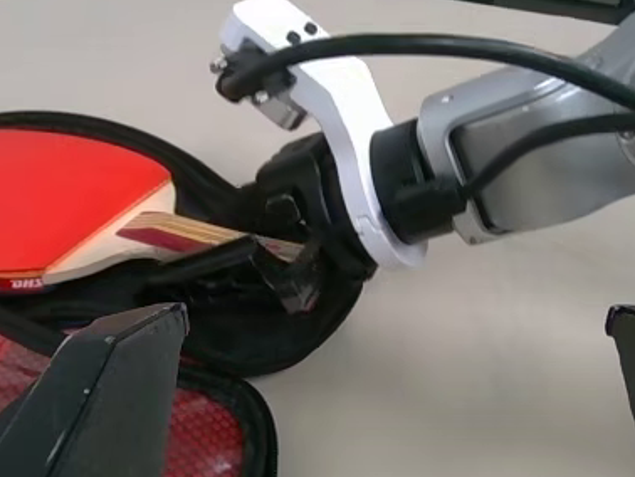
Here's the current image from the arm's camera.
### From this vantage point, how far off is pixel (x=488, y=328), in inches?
approx. 12.1 in

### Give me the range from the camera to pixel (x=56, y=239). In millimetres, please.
approx. 307 mm

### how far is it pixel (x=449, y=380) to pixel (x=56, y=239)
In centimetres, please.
approx. 18.7 cm

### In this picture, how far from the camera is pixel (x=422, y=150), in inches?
approx. 9.2 in

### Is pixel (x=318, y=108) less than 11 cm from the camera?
nope

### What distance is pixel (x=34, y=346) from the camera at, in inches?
approx. 10.3 in

